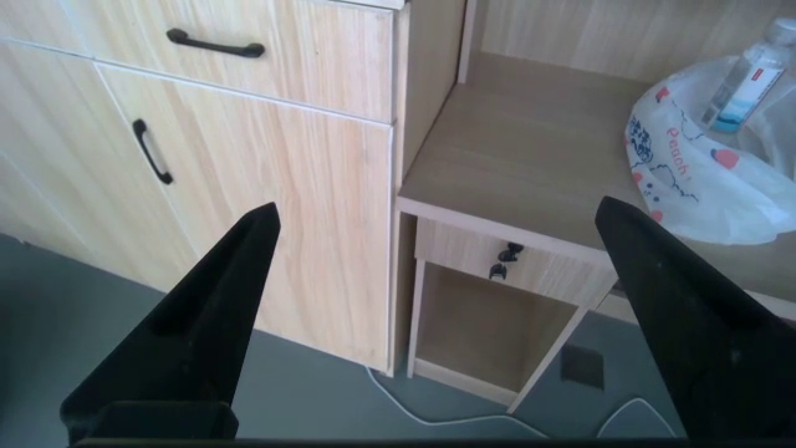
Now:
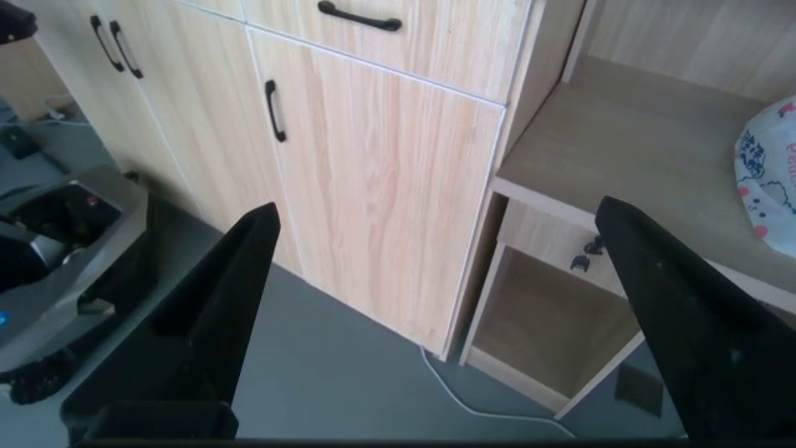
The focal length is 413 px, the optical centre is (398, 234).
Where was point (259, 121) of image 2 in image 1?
[137, 163]
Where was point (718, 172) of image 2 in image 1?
[614, 159]
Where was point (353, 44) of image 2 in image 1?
[218, 74]
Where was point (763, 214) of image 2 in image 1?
[656, 198]
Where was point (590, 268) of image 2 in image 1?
[508, 274]
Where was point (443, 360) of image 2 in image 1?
[390, 375]
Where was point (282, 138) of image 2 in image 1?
[168, 180]
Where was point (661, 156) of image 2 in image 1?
[560, 150]
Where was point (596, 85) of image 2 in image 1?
[492, 82]
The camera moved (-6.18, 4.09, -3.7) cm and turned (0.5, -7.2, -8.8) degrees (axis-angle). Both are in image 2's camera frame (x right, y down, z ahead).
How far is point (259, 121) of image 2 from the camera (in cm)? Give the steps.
In image 1: (137, 163)
Lens distortion: small
Corrected for the turn = (137, 163) rotated by (-0.5, 7.2, 8.8) degrees = (217, 139)
Parallax in x = 217 − 259 = -42 px
Pixels from centre = 217 − 398 = -181 px
Depth = (focal length × move right − pixels from centre × move ahead) ÷ parallax = (413 × (-6.18) − (-181) × (-3.7)) ÷ (-42) = (-2552.34 − 669.7) ÷ (-42) = -3222.04 ÷ (-42) = 76.7 cm
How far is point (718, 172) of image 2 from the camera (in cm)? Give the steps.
In image 1: (614, 159)
Lens distortion: small
Corrected for the turn = (614, 159) rotated by (-0.5, 7.2, 8.8) degrees = (694, 198)
Parallax in y = 198 − 172 = 26 px
Pixels from centre = 198 − 234 = -36 px
Depth = (focal length × move down − pixels from centre × move ahead) ÷ parallax = (413 × 4.09 − (-36) × (-3.7)) ÷ 26 = (1689.17 − 133.2) ÷ 26 = 1555.97 ÷ 26 = 59.8 cm
